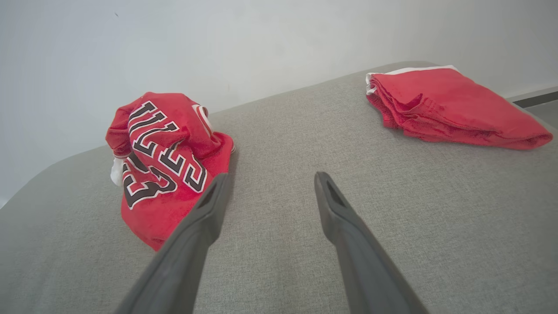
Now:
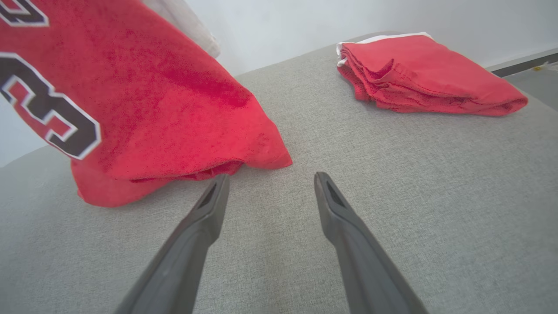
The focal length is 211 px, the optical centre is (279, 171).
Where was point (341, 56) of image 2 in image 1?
[371, 86]
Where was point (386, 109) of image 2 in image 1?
[412, 137]
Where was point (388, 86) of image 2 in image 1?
[416, 117]
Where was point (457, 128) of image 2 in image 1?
[483, 159]
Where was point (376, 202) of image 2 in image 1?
[403, 224]
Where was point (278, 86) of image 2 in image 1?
[309, 110]
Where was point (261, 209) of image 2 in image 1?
[293, 223]
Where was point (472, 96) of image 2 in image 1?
[497, 130]
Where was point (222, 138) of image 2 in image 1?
moved
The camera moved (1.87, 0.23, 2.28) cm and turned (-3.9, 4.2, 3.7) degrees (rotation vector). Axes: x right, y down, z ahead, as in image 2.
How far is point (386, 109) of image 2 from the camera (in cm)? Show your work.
In image 1: (412, 137)
Lens distortion: small
Without the rotation = (412, 137) rotated by (3.9, -4.2, -3.7) degrees = (390, 116)
Shift in y = 116 − 109 = 7 px, too small to triangulate
Depth ≈ 24.7 cm
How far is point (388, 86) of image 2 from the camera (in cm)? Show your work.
In image 1: (416, 117)
Lens distortion: small
Without the rotation = (416, 117) rotated by (3.9, -4.2, -3.7) degrees = (393, 96)
Shift in y = 96 − 86 = 10 px
Pixels from centre = 96 − 171 = -75 px
Depth = (focal length × move down − pixels from centre × move ahead) / shift = (211 × 0.23 − (-75) × 2.28) / 10 = (48.53 − (-171)) / 10 = 219.53 / 10 = 22.0 cm
